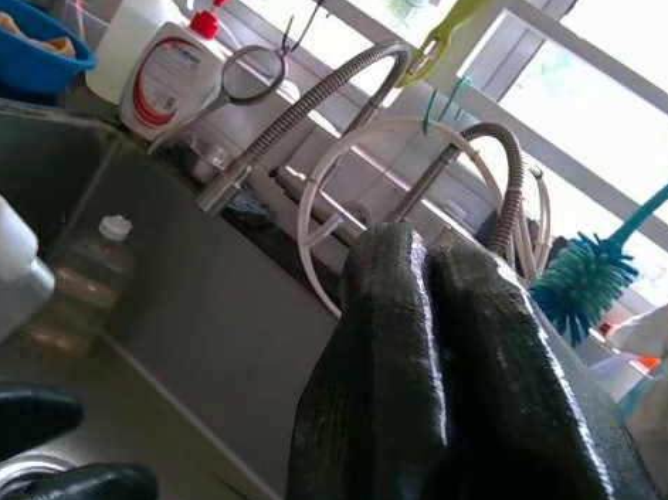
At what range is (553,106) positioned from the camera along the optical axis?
25.73 inches

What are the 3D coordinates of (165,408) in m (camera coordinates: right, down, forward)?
(-0.201, 0.189, 0.677)

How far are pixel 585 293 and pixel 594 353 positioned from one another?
164mm

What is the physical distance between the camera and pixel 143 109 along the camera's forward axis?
2.149 feet

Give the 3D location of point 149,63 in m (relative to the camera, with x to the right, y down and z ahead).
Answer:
(-0.213, -0.216, 0.650)

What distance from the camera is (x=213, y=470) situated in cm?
64.5

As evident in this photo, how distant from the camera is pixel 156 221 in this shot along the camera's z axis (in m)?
0.668

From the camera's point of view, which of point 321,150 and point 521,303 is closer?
point 521,303

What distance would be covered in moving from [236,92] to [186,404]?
0.377 metres

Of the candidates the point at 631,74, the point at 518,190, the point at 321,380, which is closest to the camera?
the point at 321,380

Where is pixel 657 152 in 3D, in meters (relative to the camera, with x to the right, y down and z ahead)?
(0.350, -0.106, 0.606)

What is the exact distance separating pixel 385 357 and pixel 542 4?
64.8cm

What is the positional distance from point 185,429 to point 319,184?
329 mm

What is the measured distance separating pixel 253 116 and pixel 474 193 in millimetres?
284

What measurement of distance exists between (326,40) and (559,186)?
32.9cm

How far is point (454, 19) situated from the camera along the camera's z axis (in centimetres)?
59.1

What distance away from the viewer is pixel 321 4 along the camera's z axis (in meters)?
0.658

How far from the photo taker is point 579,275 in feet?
1.443

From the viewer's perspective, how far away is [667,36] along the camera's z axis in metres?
0.576

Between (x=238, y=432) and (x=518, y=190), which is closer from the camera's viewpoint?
(x=518, y=190)

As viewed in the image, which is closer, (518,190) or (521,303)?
(521,303)

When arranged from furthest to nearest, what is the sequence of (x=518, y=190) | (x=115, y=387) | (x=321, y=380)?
(x=115, y=387)
(x=518, y=190)
(x=321, y=380)

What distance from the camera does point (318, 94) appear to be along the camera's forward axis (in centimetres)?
45.7
